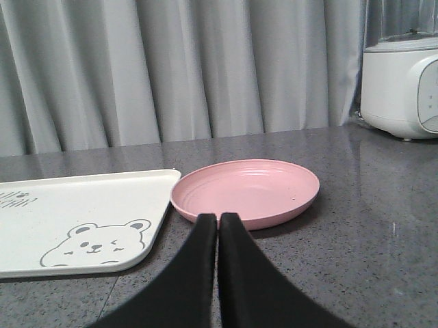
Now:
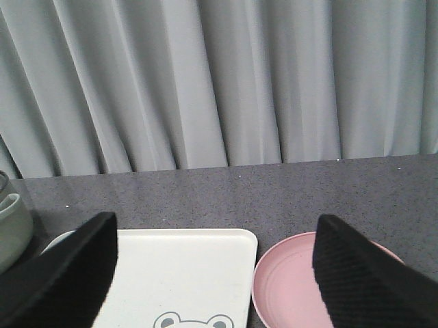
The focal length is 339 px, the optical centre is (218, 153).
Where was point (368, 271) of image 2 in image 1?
on the gripper
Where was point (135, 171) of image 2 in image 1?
[64, 150]
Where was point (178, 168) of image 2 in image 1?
[110, 146]
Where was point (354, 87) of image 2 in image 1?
[271, 68]
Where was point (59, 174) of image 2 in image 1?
out of view
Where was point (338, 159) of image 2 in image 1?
[261, 133]
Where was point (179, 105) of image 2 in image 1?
[113, 80]
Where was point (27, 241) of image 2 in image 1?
out of view
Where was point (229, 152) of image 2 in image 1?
[162, 130]
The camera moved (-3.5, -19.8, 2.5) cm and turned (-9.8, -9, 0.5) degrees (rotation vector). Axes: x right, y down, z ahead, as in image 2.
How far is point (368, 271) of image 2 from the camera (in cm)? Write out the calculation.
Same point in image 1: it moves with the camera, so can't triangulate
Depth by eye ≈ 8.4 cm
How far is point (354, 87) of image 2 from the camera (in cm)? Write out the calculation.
Same point in image 1: (271, 68)
Lens distortion: small
With the camera's turn undone = (271, 68) rotated by (9.8, 9, -0.5) degrees = (332, -3)
Parallax in y = -3 − 87 = -90 px
Pixels from centre = -3 − 153 = -156 px
Depth = (focal length × move down − pixels from centre × move ahead) ÷ parallax = (339 × (-19.8) − (-156) × 2.5) ÷ (-90) = (-6712.2 − (-390)) ÷ (-90) = -6322.2 ÷ (-90) = 70.2 cm
